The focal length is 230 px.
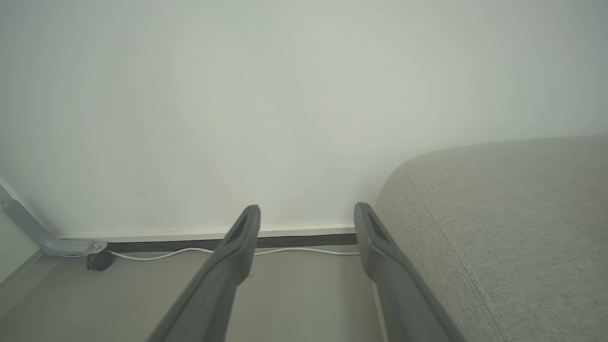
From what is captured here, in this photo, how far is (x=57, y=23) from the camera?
0.39 meters

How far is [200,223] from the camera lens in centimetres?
66.9

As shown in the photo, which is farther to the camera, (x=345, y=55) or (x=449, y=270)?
(x=345, y=55)

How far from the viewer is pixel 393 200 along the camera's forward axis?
1.100 ft

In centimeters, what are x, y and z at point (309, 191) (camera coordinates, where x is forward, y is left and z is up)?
(58.6, -2.1, -1.0)

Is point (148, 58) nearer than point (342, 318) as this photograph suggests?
Yes

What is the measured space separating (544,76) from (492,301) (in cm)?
48.8

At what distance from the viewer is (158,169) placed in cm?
56.7

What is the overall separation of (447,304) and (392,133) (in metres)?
0.37

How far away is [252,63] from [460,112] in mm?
415

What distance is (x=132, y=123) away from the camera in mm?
499

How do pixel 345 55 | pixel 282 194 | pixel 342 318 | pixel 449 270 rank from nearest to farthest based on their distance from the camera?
pixel 449 270
pixel 345 55
pixel 342 318
pixel 282 194

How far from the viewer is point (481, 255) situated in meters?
0.19

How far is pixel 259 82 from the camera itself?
0.44 m

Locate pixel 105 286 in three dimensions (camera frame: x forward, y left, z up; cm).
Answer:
(63.9, 55.5, -28.4)

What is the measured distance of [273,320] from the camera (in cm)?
51.5

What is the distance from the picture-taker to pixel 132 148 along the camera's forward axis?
53.5 cm

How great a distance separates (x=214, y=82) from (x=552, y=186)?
0.51 metres

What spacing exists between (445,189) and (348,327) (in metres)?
0.37

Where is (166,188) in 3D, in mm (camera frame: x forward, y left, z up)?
(600, 351, -4)

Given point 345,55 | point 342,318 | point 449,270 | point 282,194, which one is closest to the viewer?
point 449,270

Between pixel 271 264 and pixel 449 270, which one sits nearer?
pixel 449 270

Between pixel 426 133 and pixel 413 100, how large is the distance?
0.08 metres
